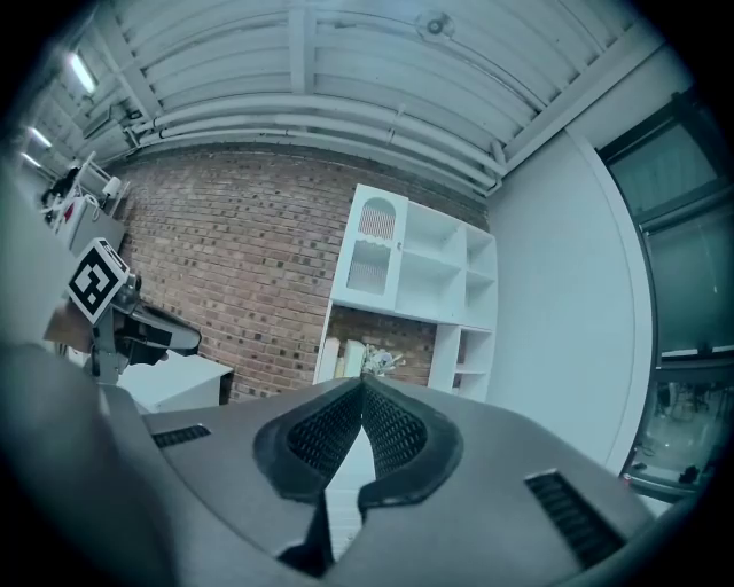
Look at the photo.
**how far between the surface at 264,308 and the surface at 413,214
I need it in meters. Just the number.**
1.087

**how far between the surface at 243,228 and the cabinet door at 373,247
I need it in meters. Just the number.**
0.922

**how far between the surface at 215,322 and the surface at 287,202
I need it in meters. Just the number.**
0.954

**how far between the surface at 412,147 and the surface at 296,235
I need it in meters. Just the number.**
1.100

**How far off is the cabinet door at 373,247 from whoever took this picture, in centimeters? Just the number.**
83.6

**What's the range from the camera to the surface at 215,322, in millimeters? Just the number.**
896

